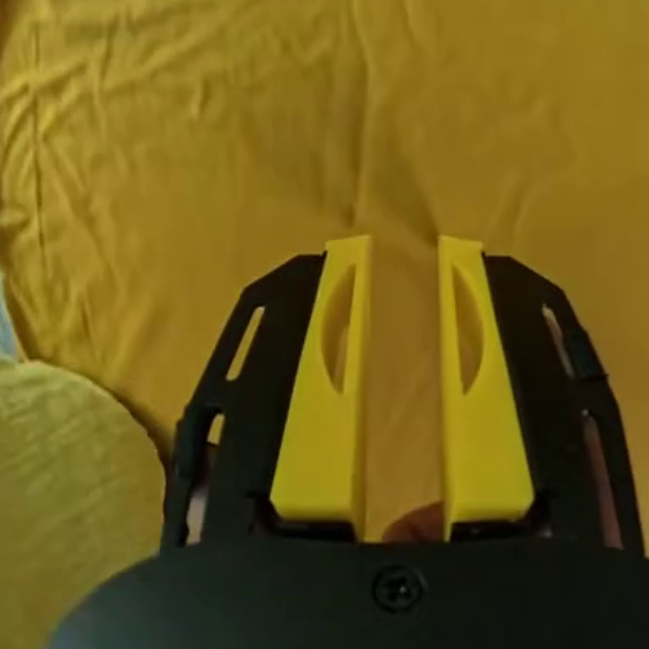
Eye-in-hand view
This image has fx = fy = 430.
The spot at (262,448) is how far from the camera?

0.07 metres

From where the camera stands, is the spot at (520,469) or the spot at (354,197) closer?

the spot at (520,469)

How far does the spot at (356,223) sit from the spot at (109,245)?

0.16 metres

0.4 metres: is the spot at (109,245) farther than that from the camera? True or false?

false

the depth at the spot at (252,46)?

0.18 metres

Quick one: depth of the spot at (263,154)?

0.20 metres

